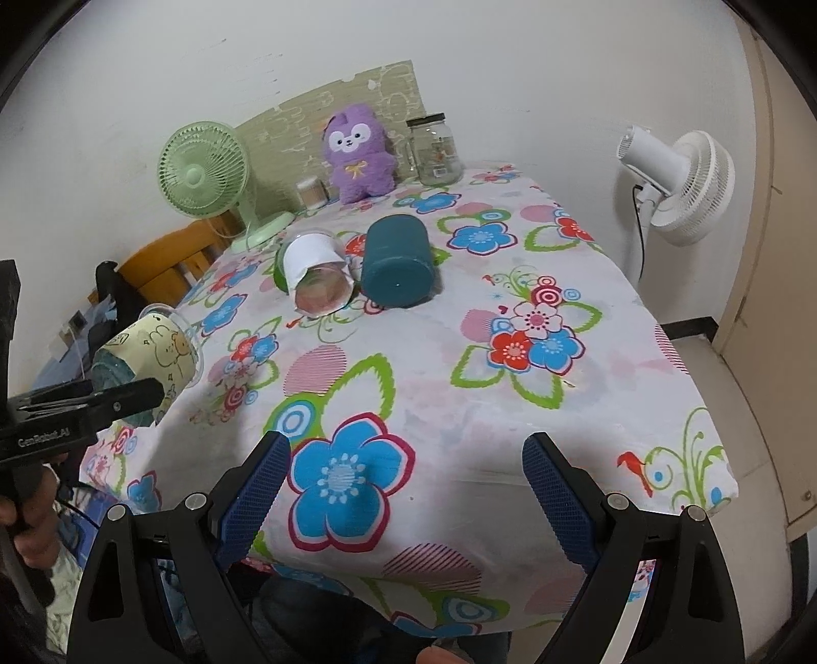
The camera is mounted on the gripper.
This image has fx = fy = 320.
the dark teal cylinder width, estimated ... 2.3 inches
